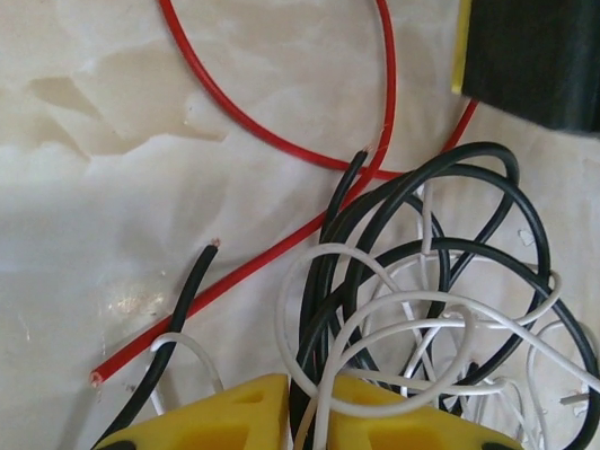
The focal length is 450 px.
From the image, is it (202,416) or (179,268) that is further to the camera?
(179,268)

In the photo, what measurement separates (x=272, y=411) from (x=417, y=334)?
0.269ft

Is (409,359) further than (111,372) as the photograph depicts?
Yes

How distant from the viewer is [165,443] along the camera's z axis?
0.209ft

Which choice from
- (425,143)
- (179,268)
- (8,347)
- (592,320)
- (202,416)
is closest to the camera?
(202,416)

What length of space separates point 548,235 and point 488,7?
0.372ft

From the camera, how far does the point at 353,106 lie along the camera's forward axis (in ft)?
0.488

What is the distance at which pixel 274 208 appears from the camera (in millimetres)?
128

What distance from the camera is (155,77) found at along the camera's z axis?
4.60 inches

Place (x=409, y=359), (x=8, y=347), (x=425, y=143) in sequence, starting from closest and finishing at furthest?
(x=8, y=347), (x=409, y=359), (x=425, y=143)

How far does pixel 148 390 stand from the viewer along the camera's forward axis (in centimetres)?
10.2

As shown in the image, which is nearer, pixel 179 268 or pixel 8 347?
pixel 8 347

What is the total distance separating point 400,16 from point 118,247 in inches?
5.19

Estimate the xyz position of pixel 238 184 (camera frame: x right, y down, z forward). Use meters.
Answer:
(-0.017, -0.011, 0.124)

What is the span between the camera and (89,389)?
3.85 inches

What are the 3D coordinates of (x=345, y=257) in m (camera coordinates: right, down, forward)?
(0.013, 0.010, 0.130)

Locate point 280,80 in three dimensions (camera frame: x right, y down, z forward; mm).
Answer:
(-6, -44, 136)

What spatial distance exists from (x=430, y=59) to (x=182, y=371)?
0.143 m

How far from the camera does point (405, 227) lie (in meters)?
0.151

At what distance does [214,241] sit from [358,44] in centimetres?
8.7

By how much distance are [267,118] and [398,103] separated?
54 millimetres

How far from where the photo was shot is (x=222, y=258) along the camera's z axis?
0.118 meters

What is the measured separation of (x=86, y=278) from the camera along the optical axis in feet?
0.332
